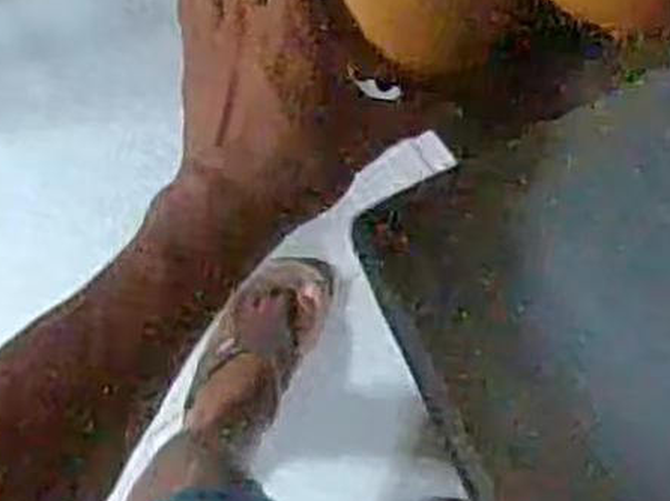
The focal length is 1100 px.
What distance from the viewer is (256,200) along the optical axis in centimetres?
45.7

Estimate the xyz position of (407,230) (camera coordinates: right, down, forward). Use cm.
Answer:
(3.4, -1.0, 50.2)

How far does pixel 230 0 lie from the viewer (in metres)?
0.471

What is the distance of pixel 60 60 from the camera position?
1376mm

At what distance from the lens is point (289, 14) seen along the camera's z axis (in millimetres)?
466

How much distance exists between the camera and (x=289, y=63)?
46.7cm

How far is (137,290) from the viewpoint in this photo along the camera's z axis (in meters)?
0.430

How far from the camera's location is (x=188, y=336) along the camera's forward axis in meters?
0.443

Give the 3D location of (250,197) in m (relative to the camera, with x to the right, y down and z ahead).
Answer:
(-0.035, -0.022, 0.455)

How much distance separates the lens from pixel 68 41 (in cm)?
137.3

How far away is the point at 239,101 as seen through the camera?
0.465 m
